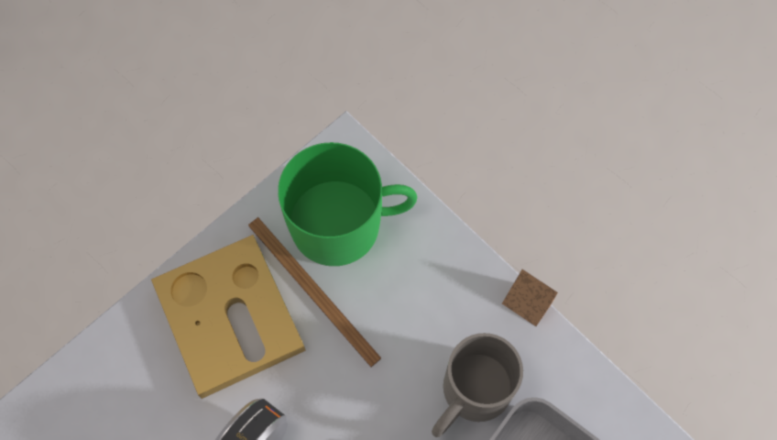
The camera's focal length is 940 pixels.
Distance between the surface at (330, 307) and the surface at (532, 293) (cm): 20.1
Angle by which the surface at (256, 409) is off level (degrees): 44
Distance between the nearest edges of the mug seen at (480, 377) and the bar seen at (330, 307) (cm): 6.4
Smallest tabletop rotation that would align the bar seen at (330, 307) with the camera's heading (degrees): 41
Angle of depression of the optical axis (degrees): 68
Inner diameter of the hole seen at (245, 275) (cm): 2.7
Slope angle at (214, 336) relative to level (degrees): 0
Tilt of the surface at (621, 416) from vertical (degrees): 90
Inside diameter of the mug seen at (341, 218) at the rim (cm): 9.7
